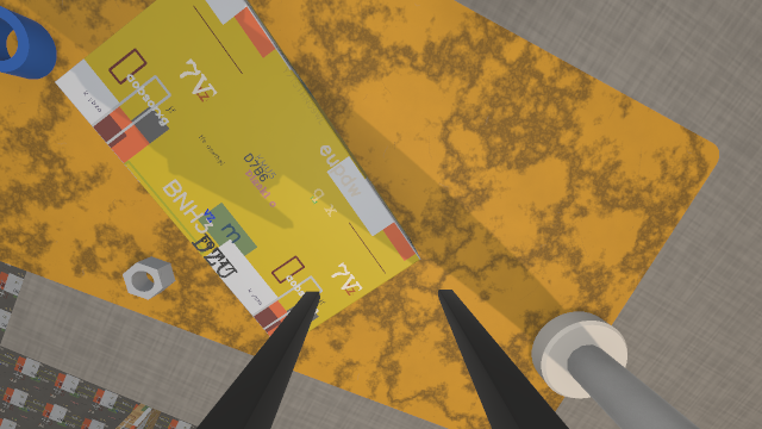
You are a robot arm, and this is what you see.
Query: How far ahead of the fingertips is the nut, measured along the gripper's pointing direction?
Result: 0.114 metres.
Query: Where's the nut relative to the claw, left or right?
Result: Left, I think.
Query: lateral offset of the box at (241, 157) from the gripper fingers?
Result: For the box: 0.098 metres to the left.
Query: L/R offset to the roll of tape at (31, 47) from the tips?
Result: 0.274 metres to the left to line up with the roll of tape.
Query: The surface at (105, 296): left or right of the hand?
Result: For the surface at (105, 296), it's left.
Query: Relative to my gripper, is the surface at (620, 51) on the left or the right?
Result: Pretty sure it's right.
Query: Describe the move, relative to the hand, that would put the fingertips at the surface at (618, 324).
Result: Travel 0.258 metres to the right, 0.100 metres down and 0.130 metres forward.
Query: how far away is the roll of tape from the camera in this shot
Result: Somewhere near 0.215 metres.
